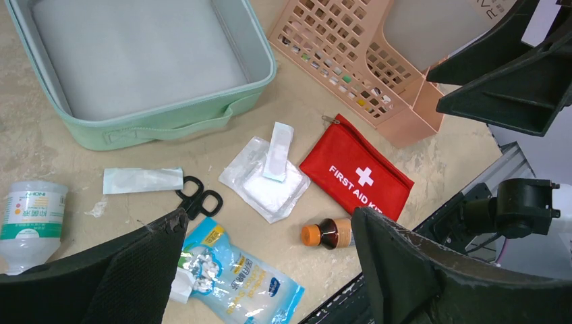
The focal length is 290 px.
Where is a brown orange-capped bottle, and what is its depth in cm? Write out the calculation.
Pixel: (328, 233)
Endpoints: (325, 219), (328, 249)
Size in the image = √((328 - 325)² + (249 - 219)²) = 30 px
Actual size ≈ 4.2 cm
Distance from the camera = focal length × actual size / size in the image = 290 × 4.2 / 30 = 40.6 cm
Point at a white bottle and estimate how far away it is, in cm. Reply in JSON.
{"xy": [30, 216], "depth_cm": 26.9}
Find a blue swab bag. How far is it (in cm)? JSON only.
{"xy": [236, 277], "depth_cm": 35.5}
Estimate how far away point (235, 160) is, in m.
0.41
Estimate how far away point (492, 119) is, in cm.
24.1
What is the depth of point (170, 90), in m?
0.40
